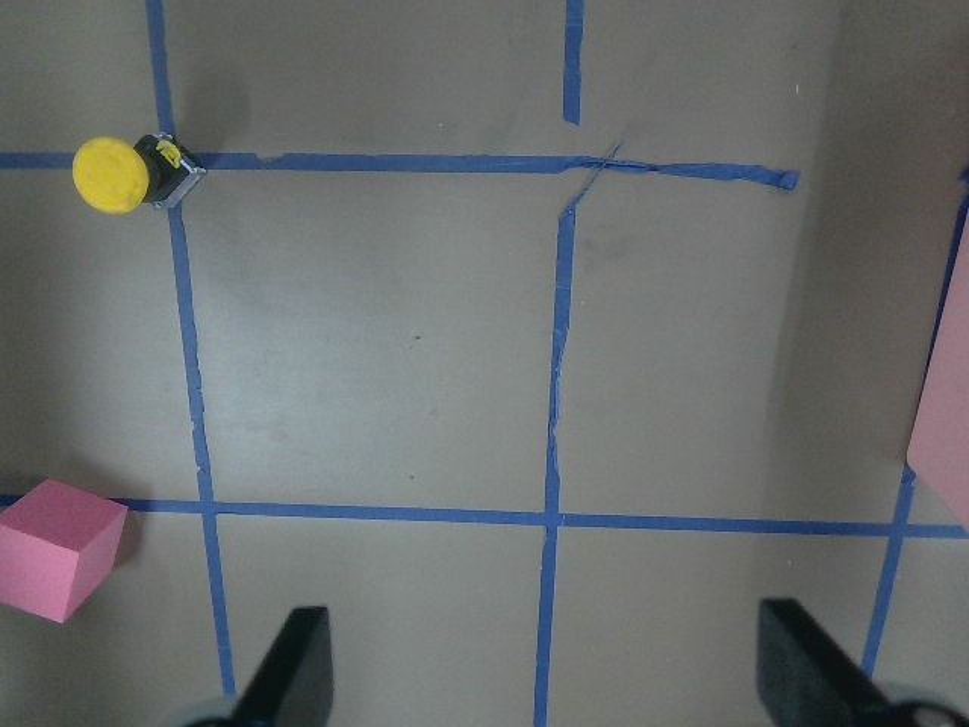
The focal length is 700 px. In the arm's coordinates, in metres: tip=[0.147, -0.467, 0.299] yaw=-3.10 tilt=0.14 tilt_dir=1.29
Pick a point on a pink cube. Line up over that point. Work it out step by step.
Pink cube: at (58, 530)
Where the gripper would land: (529, 348)
Error right in the image ≈ -0.310 m
Error up in the image ≈ -0.110 m
Image right, in the arm's axes = (cos(yaw), sin(yaw)) = (cos(-3.10), sin(-3.10)) = (-0.999, -0.042)
Image up, in the arm's axes = (-sin(yaw), cos(yaw)) = (0.042, -0.999)
Move = error right × image right + error up × image up = -0.310 × (-0.999, -0.042) + (-0.110) × (0.042, -0.999) = (0.305, 0.123) m
Goal = tip + move = (0.147, -0.467) + (0.305, 0.123) = (0.452, -0.344) m
Length of the move = √(0.305² + 0.123²) = 0.329 m
Lined up before the move (within 0.02 m)? 0.329 ≥ 0.02, so no
